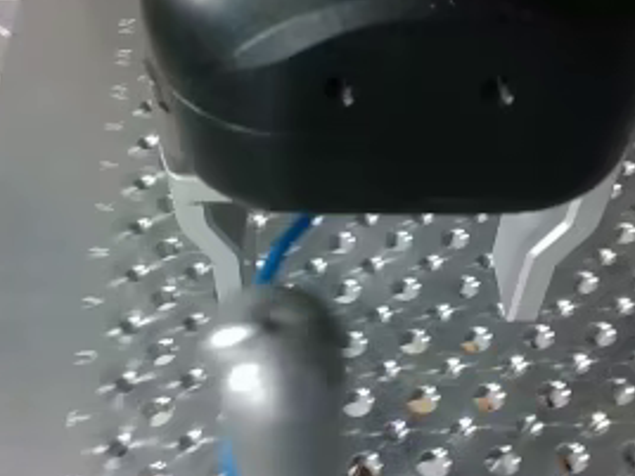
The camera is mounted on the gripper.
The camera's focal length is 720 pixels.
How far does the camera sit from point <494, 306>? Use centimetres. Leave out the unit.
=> 23.8
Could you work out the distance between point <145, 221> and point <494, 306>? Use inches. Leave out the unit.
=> 4.9
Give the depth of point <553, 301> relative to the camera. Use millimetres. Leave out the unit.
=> 239
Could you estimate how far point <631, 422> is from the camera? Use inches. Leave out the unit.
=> 8.4
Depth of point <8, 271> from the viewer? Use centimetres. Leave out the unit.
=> 24.4
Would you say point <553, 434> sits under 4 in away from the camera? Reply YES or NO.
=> NO
